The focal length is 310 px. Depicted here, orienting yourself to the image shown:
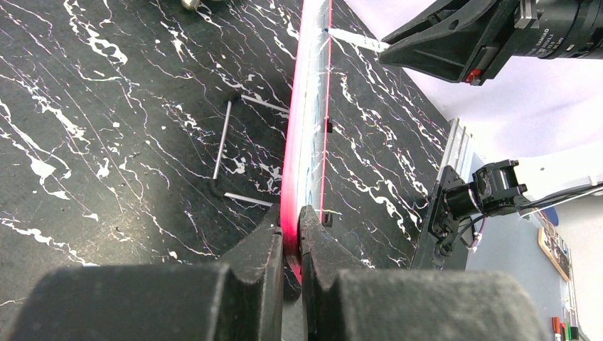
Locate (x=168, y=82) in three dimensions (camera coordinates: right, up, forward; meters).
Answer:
(-0.159, 0.113, 0.381)

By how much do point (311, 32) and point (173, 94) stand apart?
0.287 m

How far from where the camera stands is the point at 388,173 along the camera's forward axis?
0.564m

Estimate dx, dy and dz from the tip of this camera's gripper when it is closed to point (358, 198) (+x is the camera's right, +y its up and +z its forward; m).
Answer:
(0.102, -0.023, 0.346)

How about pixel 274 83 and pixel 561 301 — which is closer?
pixel 274 83

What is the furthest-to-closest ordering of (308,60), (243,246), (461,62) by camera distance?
(461,62), (308,60), (243,246)

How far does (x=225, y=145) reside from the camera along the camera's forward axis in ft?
1.296

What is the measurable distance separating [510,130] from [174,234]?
0.813m

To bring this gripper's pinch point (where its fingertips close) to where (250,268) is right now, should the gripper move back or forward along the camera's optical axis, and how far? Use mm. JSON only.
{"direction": "back", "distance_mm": 76}

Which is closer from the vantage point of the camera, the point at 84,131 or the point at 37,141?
the point at 37,141

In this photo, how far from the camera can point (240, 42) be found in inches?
18.66

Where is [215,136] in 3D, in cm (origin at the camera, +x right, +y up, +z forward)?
(-10.2, 4.7, 39.2)

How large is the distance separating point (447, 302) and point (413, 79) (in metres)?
0.824

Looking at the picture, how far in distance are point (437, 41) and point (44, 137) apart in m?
0.373

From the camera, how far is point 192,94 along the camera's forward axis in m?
0.394

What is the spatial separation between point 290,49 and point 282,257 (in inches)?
19.68

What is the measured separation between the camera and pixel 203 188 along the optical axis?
35.9 cm

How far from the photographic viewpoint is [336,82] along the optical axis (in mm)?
575

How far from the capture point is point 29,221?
26.2 cm

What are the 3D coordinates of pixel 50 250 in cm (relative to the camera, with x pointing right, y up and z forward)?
(-21.3, -6.7, 26.2)

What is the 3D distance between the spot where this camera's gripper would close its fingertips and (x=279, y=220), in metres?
0.034

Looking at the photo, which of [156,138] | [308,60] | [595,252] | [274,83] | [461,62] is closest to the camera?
[308,60]

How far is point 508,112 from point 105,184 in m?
0.840

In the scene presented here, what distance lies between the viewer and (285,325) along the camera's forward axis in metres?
0.353

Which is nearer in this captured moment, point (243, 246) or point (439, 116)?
point (243, 246)

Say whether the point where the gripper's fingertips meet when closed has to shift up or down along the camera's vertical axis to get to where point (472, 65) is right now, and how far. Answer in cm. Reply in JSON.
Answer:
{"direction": "up", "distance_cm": 11.5}

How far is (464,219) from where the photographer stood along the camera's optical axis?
637 millimetres
